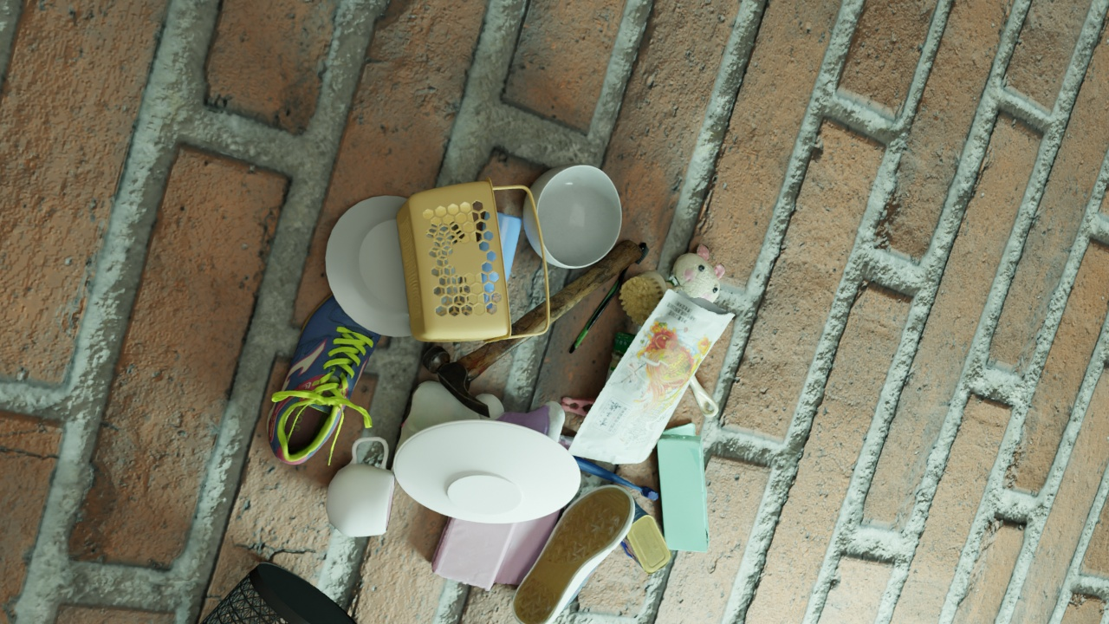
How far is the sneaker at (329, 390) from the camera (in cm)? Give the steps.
Edges: (358, 324), (291, 465)
Physical span parallel to the image plane ≈ 18.6 cm
Apparent span = √((358 - 291)² + (465 - 324)²) = 156 px
Focal length ≈ 800 px
Depth = focal length · physical span / apparent span = 800 · 18.6 / 156 = 95.4 cm
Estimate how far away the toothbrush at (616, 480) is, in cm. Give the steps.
Edges: (576, 462), (658, 496)
Physical span parallel to the image plane ≈ 12.7 cm
Apparent span = √((658 - 576)² + (496 - 462)²) = 89 px
Depth = focal length · physical span / apparent span = 800 · 12.7 / 89 = 114.2 cm
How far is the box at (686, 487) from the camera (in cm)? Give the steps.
Edges: (678, 425), (689, 551)
Physical span parallel to the image plane ≈ 19.3 cm
Apparent span = √((689 - 678)² + (551 - 425)²) = 126 px
Depth = focal length · physical span / apparent span = 800 · 19.3 / 126 = 122.5 cm
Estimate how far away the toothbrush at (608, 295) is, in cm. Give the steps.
Edges: (646, 243), (573, 352)
Physical span parallel to the image plane ≈ 18.3 cm
Apparent span = √((646 - 573)² + (352 - 243)²) = 131 px
Depth = focal length · physical span / apparent span = 800 · 18.3 / 131 = 111.8 cm
